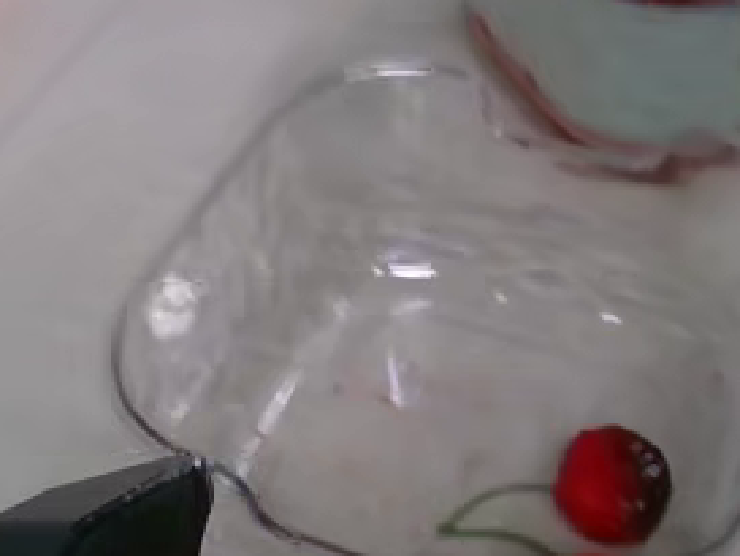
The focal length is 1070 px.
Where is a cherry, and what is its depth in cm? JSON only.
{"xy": [616, 481], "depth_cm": 28.2}
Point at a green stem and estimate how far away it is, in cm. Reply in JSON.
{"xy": [502, 492], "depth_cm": 30.2}
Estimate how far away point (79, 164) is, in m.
0.388
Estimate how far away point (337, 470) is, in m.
0.304
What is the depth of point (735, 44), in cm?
34.1
